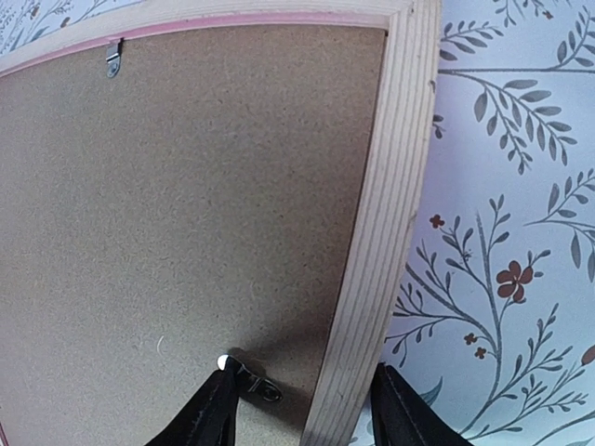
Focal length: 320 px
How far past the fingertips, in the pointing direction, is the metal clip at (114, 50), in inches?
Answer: 3 in.
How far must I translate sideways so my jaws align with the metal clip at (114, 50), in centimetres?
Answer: 9 cm to the left.
